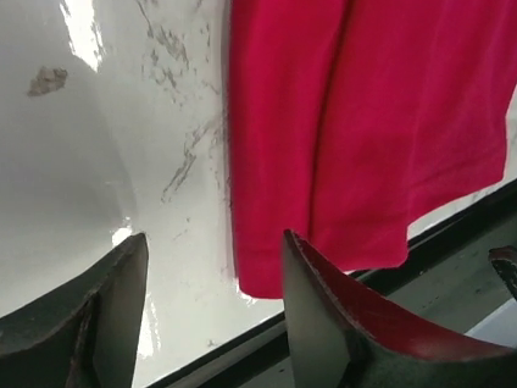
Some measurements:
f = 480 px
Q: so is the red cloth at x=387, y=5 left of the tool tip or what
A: No.
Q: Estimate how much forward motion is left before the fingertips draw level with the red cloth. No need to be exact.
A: 6 centimeters.
